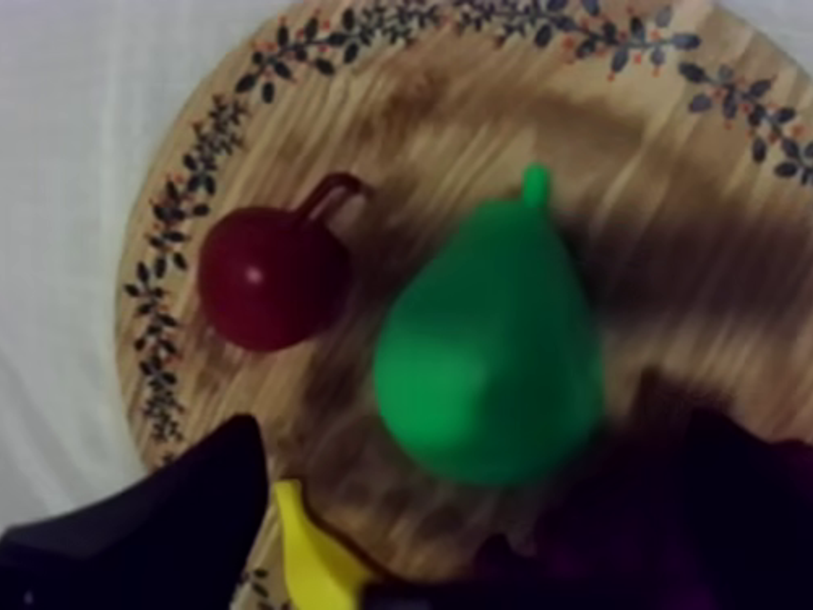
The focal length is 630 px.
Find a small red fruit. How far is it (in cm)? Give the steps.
Position in the image: (271, 279)
Endpoints: (266, 207), (312, 335)
Size in the image = √((312 - 266)² + (335 - 207)²) = 136 px
Actual size ≈ 4.5 cm
Distance from the camera = focal length × actual size / size in the image = 630 × 4.5 / 136 = 20.8 cm
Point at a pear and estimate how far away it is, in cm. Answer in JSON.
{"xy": [490, 365], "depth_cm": 16.3}
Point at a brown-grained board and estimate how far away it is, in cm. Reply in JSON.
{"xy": [724, 195], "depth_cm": 19.1}
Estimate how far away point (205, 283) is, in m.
0.194
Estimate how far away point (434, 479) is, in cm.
24.1
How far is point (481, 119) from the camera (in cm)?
20.7
